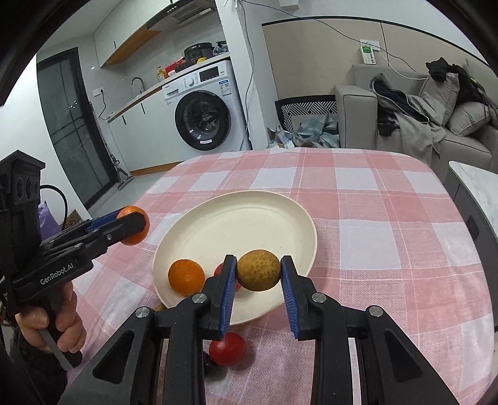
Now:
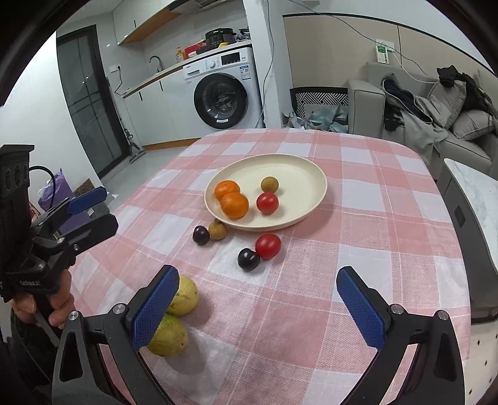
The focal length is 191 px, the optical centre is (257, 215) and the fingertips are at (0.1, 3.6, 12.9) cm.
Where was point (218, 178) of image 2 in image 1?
[175, 230]
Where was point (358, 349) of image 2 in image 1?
out of view
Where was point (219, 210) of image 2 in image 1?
[168, 287]
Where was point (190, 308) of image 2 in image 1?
out of view
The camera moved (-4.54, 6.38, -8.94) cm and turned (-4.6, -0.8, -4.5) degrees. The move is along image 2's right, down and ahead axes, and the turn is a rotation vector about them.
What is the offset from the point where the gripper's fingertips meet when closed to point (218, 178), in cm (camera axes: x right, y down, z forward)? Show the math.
In image 1: (175, 230)
Lens distortion: too large to triangulate
Depth ≈ 34.6 cm
Right of the camera ≈ -7.2 cm
Down from the camera ≈ -6.8 cm
Offset = (right, down, depth) − fingertips = (-7.2, -6.8, 34.6) − (0.1, 3.6, 12.9) = (-7.3, -10.4, 21.7) cm
If I closed now, would that point be between the fingertips? no
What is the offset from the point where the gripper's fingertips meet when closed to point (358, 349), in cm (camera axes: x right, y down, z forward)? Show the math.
In image 1: out of view, so can't triangulate
Depth ≈ 13.4 cm
Right of the camera ≈ 10.1 cm
Down from the camera ≈ 13.3 cm
Offset = (right, down, depth) − fingertips = (10.1, 13.3, 13.4) − (0.1, 3.6, 12.9) = (10.0, 9.7, 0.5) cm
If I closed now, would that point be between the fingertips? no
